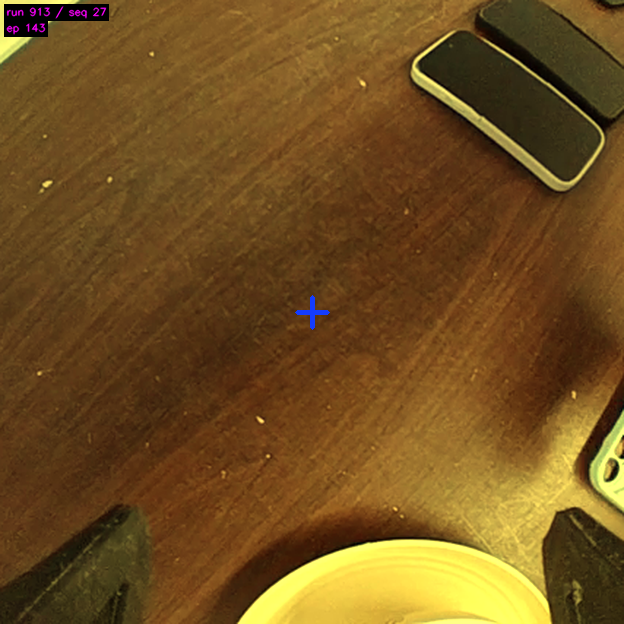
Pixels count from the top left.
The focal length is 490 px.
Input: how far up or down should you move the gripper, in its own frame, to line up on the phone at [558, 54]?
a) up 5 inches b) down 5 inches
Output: a) up 5 inches
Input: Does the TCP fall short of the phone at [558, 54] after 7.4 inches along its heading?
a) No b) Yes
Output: b) Yes
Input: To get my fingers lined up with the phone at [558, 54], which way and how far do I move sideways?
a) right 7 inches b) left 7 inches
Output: a) right 7 inches
